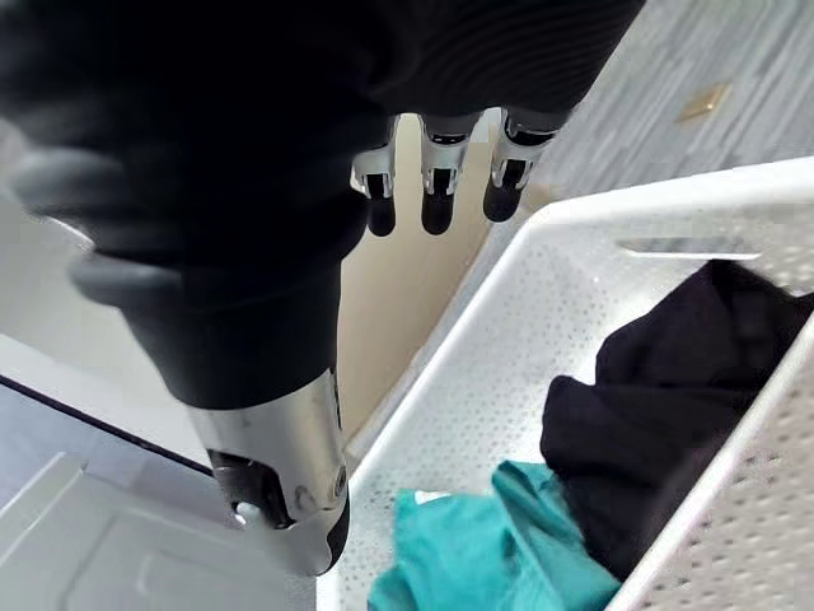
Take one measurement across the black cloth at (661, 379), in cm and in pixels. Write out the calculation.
True size ≈ 19.6 cm
Edges: (571, 506), (741, 268)
Size in the image = √((741 - 571)² + (506 - 268)²) = 292 px
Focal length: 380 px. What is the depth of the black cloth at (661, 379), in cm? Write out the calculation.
Distance = focal length · true size / size in the image = 380 · 19.6 / 292 = 25.5 cm
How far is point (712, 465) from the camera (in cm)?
14.7
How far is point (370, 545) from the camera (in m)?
0.352
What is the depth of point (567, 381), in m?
0.296
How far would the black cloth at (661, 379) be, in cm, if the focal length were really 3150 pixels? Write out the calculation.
Distance = focal length · true size / size in the image = 3150 · 19.6 / 292 = 211.4 cm
